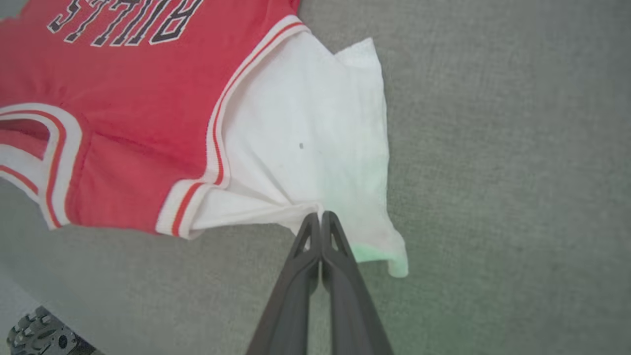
How far is point <577, 275> from where the picture was taken? Tell me briefly.
Depth: 5.0 inches.

How much further from the lens than point <532, 324> is point <104, 87>? Answer in a sentence.
Point <104, 87> sits 3.3 inches further back.

How far does point <494, 104> lie from the point of view of this shot? Tell me briefly.
Depth: 6.2 inches.

